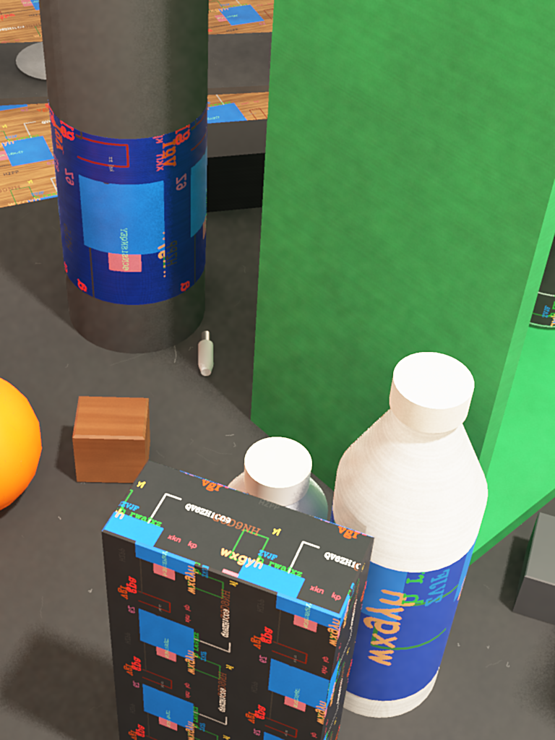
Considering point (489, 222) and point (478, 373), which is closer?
point (489, 222)

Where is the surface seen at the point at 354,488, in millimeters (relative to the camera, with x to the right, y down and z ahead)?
(31, 47, 444)

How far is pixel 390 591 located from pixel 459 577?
0.031 meters

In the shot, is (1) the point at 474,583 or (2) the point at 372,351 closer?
(2) the point at 372,351

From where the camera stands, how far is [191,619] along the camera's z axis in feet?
1.314

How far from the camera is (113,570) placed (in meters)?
0.399

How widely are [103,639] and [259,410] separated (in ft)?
0.543

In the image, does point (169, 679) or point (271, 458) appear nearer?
point (169, 679)

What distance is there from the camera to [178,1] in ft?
1.812

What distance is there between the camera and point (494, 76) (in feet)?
1.344

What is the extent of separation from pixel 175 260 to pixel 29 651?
24.0 centimetres

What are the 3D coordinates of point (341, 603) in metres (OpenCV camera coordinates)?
(0.021, 0.077, 0.369)

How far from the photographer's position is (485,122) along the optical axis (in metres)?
0.423

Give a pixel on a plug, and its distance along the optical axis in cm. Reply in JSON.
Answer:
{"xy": [205, 354], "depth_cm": 68.9}

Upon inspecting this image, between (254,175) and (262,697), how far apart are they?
1.515 ft

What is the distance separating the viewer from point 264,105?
8.391ft

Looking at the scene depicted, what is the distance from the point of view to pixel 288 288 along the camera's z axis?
0.572 m

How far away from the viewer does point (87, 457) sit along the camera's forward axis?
23.89 inches
